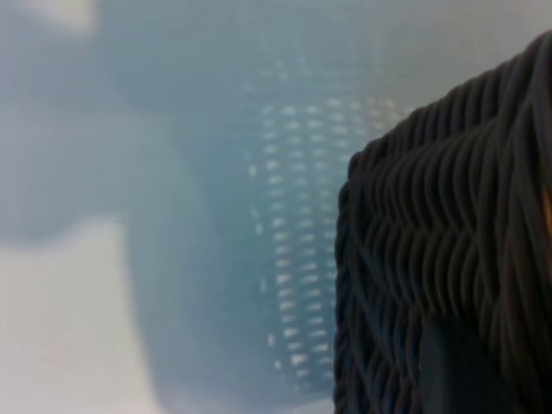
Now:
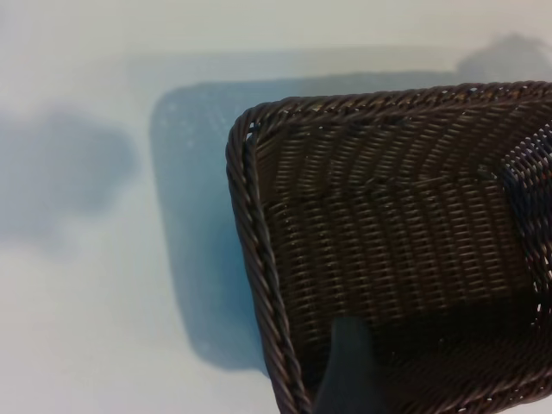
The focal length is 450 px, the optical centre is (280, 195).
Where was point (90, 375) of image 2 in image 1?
out of view
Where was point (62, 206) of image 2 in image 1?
out of view
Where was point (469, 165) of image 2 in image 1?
out of view
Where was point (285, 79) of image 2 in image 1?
[420, 33]
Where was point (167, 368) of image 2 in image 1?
out of view
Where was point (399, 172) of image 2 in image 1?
out of view
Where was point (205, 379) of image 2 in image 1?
out of view
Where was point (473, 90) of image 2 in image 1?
out of view
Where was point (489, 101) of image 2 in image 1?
out of view
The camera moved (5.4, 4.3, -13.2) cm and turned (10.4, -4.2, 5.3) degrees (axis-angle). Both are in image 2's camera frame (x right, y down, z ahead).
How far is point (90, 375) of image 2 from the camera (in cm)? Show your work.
Same point in image 1: out of view, so can't triangulate
Depth: about 22.9 cm
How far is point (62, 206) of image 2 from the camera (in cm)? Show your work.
Same point in image 1: out of view, so can't triangulate
Depth: about 23.8 cm
